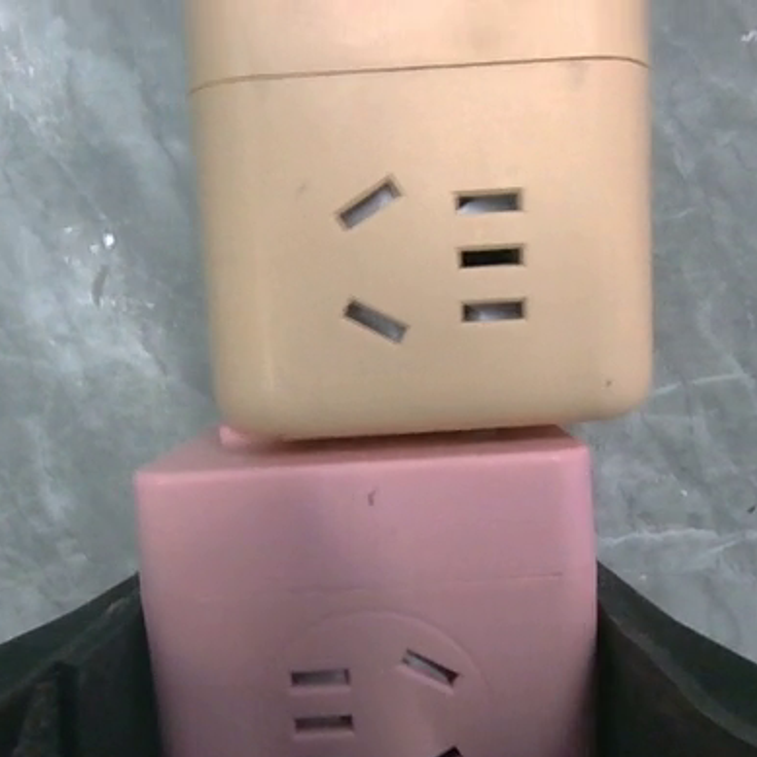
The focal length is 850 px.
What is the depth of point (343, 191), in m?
0.099
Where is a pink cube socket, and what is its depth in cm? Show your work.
Pixel: (366, 569)
Endpoints: (152, 665), (593, 643)
Span in pixels = sqrt((593 - 152)^2 + (665 - 643)^2) = 442 px
Physical span: about 5.7 cm
Depth = focal length * physical span / span in pixels = 850 * 5.7 / 442 = 11.0 cm
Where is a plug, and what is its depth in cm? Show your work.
Pixel: (425, 127)
Endpoints: (202, 220), (648, 209)
Span in pixels = sqrt((648 - 202)^2 + (220 - 209)^2) = 446 px
Physical span: about 5.4 cm
Depth = focal length * physical span / span in pixels = 850 * 5.4 / 446 = 10.3 cm
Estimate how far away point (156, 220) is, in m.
0.155
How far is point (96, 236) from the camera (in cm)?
15.6
